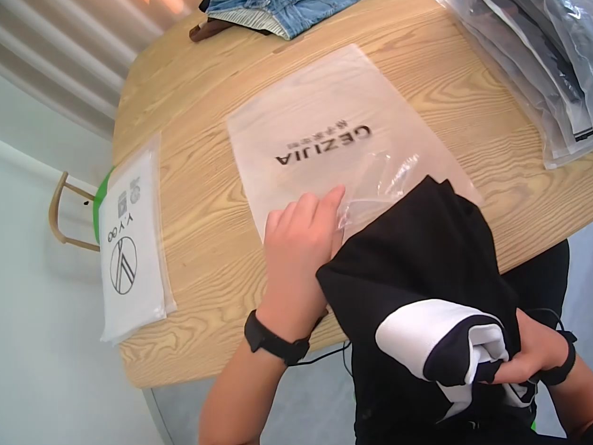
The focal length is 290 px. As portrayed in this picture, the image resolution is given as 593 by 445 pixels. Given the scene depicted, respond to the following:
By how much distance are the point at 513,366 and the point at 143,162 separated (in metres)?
0.79

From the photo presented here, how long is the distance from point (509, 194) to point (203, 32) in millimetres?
868

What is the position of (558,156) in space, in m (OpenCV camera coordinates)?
(0.353, -0.096, 0.270)

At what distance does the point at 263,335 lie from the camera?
0.860 feet

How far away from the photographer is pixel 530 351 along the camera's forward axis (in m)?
0.18

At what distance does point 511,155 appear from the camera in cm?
32.1

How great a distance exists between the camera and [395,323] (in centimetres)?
15.5

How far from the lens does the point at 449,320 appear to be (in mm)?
143

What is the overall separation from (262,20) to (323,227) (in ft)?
2.08

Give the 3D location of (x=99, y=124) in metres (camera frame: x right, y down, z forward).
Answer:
(-1.201, -0.554, 1.351)

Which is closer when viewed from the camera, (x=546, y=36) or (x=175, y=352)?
(x=546, y=36)

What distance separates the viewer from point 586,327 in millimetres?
636

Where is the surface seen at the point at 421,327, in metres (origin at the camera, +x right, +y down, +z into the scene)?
(0.067, 0.059, 0.143)

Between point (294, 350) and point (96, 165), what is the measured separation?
172.0 cm

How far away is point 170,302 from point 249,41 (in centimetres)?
61.9

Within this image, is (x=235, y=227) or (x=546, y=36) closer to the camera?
(x=546, y=36)

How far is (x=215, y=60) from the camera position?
0.66 meters

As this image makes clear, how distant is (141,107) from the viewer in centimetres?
74.9

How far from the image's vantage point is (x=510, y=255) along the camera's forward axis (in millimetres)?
300

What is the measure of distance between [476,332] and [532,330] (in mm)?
127
